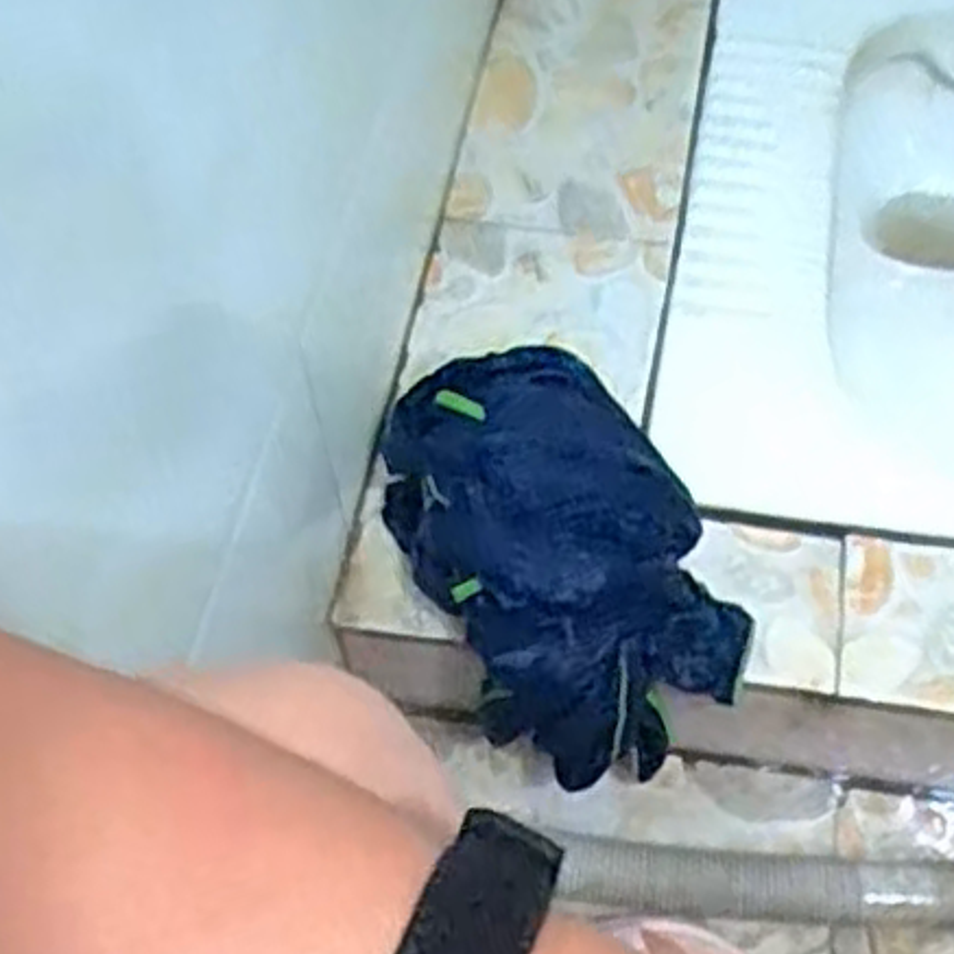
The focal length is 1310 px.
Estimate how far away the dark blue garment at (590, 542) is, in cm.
67.5
